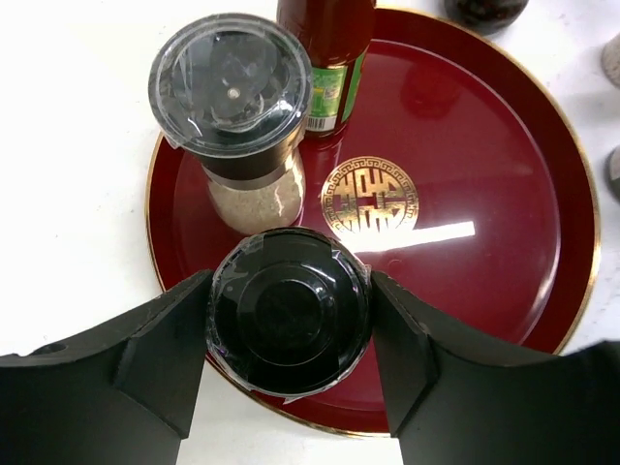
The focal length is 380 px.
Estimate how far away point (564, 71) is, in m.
0.309
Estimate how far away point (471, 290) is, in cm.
25.8
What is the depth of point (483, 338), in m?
0.080
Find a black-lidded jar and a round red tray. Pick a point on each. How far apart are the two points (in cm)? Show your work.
Black-lidded jar: at (289, 326), depth ≈ 12.0 cm
Round red tray: at (452, 183), depth ≈ 27.7 cm
Difference across the image ≈ 13.4 cm
Depth difference = 27.7 - 12.0 = 15.7 cm
Straight-line distance = √(difference across the image² + depth difference²) = √(13.4² + 15.7²) = 20.6 cm
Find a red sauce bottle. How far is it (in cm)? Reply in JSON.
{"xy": [332, 28], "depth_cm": 17.9}
